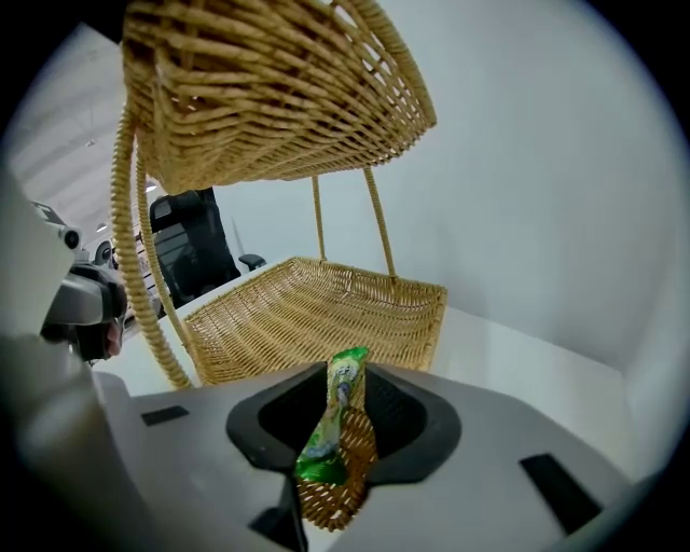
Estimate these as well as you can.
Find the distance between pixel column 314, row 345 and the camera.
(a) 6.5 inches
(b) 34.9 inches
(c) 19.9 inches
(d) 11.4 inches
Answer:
(a) 6.5 inches
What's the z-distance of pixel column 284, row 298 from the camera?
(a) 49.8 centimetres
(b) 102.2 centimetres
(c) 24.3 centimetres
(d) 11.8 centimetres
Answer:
(c) 24.3 centimetres
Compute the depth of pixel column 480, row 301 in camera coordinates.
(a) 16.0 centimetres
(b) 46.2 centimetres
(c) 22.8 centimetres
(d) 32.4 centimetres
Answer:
(c) 22.8 centimetres
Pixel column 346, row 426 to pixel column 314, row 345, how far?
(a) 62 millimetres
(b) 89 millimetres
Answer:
(b) 89 millimetres
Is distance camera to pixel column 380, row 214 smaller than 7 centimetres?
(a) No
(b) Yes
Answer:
(a) No
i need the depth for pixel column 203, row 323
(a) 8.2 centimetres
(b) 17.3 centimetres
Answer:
(b) 17.3 centimetres
